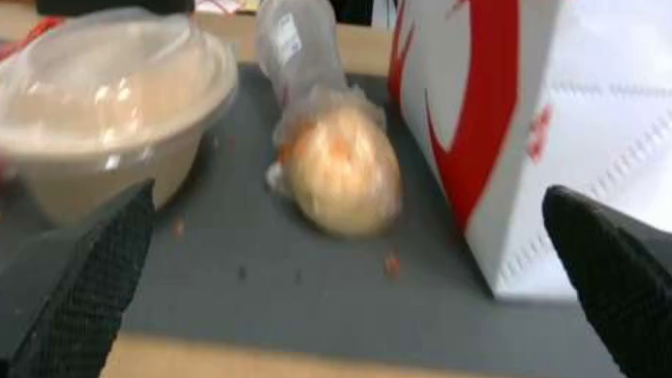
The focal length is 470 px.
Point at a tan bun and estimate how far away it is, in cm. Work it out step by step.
Pixel: (343, 170)
Edges: (296, 200), (393, 151)
Apparent size = √((393 − 296)² + (200 − 151)²) = 109 px
Real size ≈ 7.0 cm
Depth = focal length × real size / apparent size = 470 × 7.0 / 109 = 30.2 cm
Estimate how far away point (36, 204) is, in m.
0.324
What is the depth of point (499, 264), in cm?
25.8
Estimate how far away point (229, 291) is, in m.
0.260
